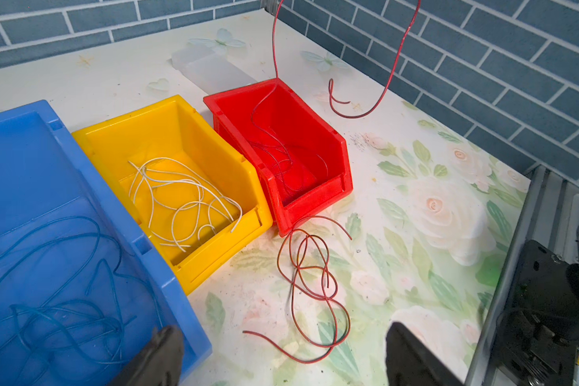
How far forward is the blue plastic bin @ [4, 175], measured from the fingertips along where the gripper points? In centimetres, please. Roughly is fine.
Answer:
15 centimetres
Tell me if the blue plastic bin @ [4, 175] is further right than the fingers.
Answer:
no
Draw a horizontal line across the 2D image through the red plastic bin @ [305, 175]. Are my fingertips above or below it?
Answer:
below
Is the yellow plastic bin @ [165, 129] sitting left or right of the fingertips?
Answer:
left
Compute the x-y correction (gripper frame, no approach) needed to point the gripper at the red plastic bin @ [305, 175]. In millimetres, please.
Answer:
32 millimetres to the right, 81 millimetres down
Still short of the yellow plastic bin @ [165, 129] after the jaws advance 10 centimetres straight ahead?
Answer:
yes
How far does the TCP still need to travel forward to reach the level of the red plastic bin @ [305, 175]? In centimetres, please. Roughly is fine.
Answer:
27 centimetres
